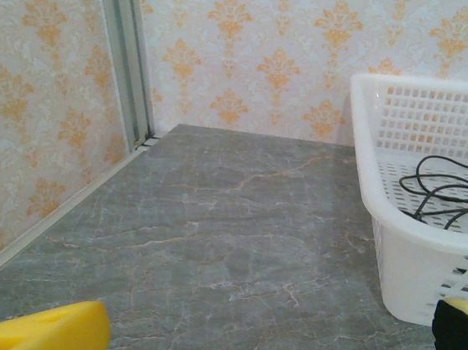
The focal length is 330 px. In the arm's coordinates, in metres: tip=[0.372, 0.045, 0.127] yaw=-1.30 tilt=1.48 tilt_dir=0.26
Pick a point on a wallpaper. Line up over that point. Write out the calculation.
Wallpaper: at (61, 131)
Going straight down, the gripper lands: below the picture
Offset right in the picture ≈ -0.243 m
Offset up in the picture ≈ 0.311 m
Picture right, in the arm's axes = (cos(yaw), sin(yaw)) = (cos(-1.30), sin(-1.30)) = (0.267, -0.964)
Picture up, in the arm's axes = (-sin(yaw), cos(yaw)) = (0.964, 0.267)
Move = offset right * picture right + offset up * picture up = -0.243 * (0.267, -0.964) + 0.311 * (0.964, 0.267) = (0.235, 0.317) m
Goal = tip + move = (0.372, 0.045) + (0.235, 0.317) = (0.607, 0.362) m
Distance to move = sqrt(0.235^2 + 0.317^2) = 0.395 m
Already lined up (within 0.02 m)? 0.395 >= 0.02, so no
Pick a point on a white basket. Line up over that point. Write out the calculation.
White basket: at (408, 118)
Going straight down, the gripper lands: below the picture
Offset right in the picture ≈ 0.189 m
Offset up in the picture ≈ 0.363 m
Picture right, in the arm's axes = (cos(yaw), sin(yaw)) = (cos(-1.30), sin(-1.30)) = (0.267, -0.964)
Picture up, in the arm's axes = (-sin(yaw), cos(yaw)) = (0.964, 0.267)
Move = offset right * picture right + offset up * picture up = 0.189 * (0.267, -0.964) + 0.363 * (0.964, 0.267) = (0.400, -0.085) m
Goal = tip + move = (0.372, 0.045) + (0.400, -0.085) = (0.772, -0.040) m
Distance to move = sqrt(0.400^2 + (-0.085)^2) = 0.409 m
Already lined up (within 0.02 m)? 0.409 >= 0.02, so no
